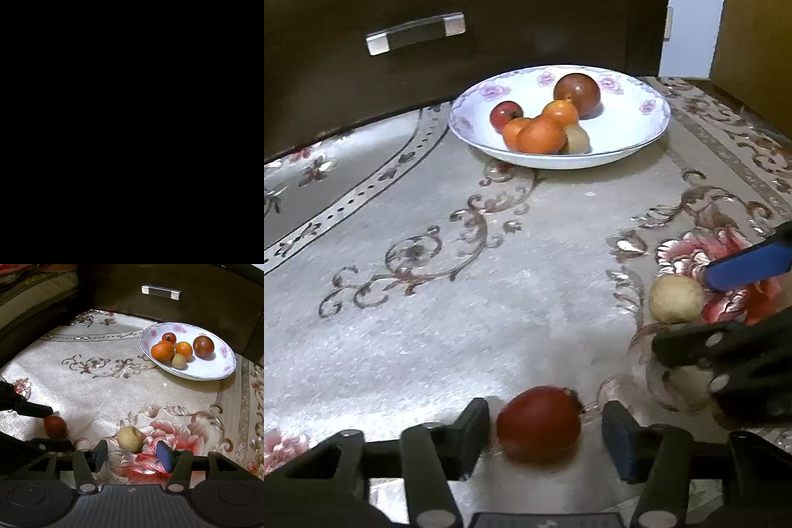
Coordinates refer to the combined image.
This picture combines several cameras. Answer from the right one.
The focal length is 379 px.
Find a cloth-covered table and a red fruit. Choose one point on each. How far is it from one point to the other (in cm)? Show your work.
Cloth-covered table: pixel (442, 323), depth: about 19.4 cm
Red fruit: pixel (539, 423), depth: about 13.6 cm
Offset in the image plane: about 6.3 cm
Depth offset = 19.4 - 13.6 = 5.8 cm
Total distance = sqrt(offset in the image plane^2 + depth offset^2) = sqrt(6.3^2 + 5.8^2) = 8.6 cm
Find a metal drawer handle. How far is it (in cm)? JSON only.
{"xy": [415, 33], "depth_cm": 24.6}
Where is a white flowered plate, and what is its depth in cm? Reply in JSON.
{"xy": [624, 136], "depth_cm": 27.8}
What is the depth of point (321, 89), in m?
0.263
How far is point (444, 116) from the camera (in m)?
0.315
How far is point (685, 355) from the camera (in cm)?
15.9
